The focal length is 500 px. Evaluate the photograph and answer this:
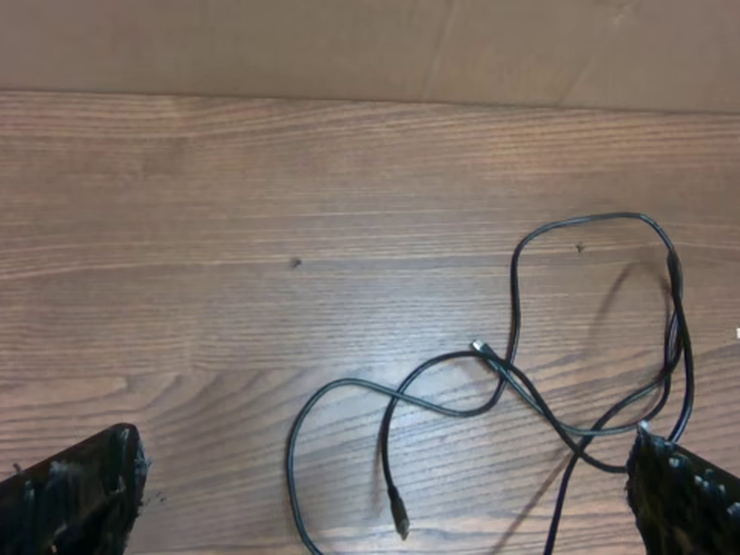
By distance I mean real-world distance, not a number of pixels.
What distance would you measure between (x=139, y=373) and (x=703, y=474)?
39.4 centimetres

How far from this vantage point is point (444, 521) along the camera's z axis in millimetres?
380

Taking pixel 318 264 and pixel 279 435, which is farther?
pixel 318 264

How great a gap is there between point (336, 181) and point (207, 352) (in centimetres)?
18.7

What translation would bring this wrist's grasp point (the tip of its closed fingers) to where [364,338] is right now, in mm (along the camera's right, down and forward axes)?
(-8, 17, 323)

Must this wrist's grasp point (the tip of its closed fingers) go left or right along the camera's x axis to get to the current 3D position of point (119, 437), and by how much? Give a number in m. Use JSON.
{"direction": "left", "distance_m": 0.047}

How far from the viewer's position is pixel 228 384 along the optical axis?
39.6cm

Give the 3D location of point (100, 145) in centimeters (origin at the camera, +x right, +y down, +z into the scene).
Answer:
(-23.5, -11.6, 44.9)

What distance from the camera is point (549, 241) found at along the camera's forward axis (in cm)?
46.5

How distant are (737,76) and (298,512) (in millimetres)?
576

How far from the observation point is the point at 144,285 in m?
0.414

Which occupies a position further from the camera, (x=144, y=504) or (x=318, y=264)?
(x=318, y=264)

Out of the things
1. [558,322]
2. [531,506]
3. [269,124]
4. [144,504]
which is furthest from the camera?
[269,124]

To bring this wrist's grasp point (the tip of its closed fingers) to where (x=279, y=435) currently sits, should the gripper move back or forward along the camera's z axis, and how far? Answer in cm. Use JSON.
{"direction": "forward", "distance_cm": 29.3}

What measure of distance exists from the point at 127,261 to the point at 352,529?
27.7cm

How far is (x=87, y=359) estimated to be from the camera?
1.284ft

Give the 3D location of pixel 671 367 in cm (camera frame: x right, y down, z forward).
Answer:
(27.3, 8.2, 43.8)

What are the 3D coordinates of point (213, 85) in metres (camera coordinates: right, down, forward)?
(-0.143, -0.176, 0.466)

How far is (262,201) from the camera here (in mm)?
448

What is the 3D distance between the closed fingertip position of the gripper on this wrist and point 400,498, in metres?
0.316

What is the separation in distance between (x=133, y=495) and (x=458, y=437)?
0.339 metres

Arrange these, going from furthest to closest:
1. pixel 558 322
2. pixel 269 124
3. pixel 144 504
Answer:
pixel 269 124 → pixel 558 322 → pixel 144 504

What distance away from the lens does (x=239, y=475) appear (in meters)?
0.376

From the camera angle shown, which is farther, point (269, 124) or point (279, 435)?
point (269, 124)

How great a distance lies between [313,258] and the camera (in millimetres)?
436

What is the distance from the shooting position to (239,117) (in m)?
0.472

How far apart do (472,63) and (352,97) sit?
0.119m
